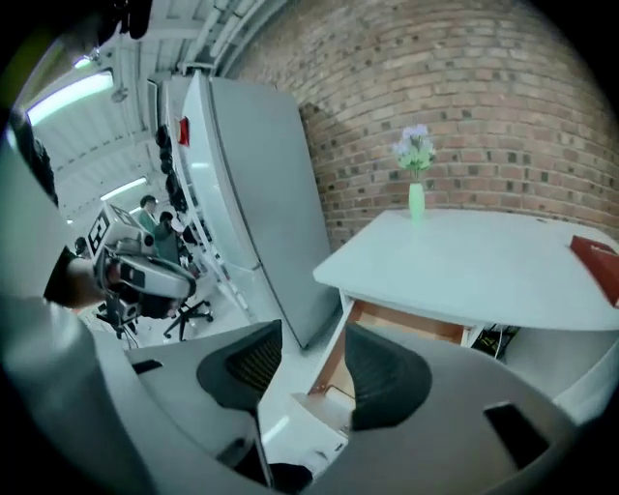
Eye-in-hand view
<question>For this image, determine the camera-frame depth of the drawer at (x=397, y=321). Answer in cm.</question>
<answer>38.3</answer>
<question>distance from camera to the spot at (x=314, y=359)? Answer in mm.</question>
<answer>870</answer>
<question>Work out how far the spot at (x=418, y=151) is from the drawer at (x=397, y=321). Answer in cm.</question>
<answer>57.8</answer>
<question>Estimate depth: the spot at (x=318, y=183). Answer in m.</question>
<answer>0.959</answer>
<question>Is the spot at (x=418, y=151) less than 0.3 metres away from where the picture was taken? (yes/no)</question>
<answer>no</answer>
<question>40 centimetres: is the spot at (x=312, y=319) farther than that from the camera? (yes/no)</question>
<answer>yes</answer>
